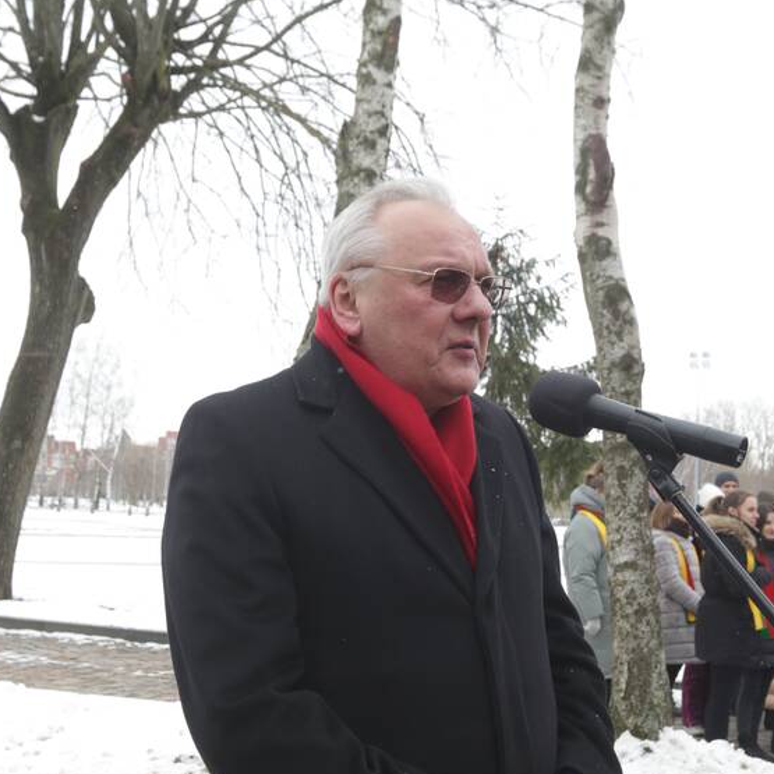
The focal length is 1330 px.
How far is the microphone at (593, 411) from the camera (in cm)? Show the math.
Edges: (529, 390), (743, 462)
Real size parallel to the image plane: about 39.1 cm
Size in pixels = sqrt((743 - 529)^2 + (462 - 390)^2) = 226 px
Depth = focal length * real size / size in pixels = 1330 * 39.1 / 226 = 230.1 cm
